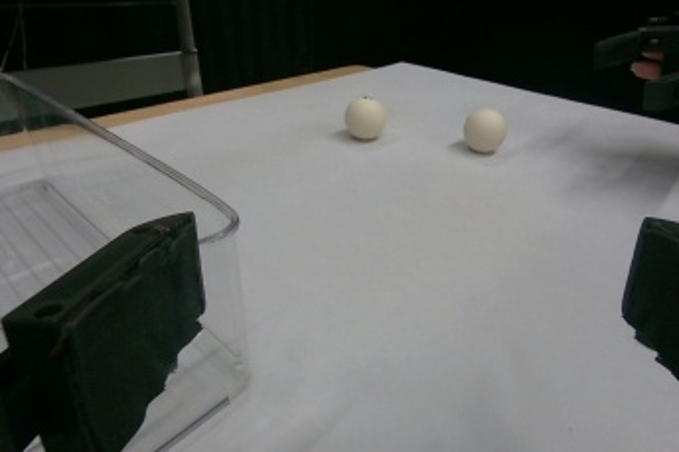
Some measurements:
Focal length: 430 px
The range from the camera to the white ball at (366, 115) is 15.8 in.
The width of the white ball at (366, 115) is 1.5 in.
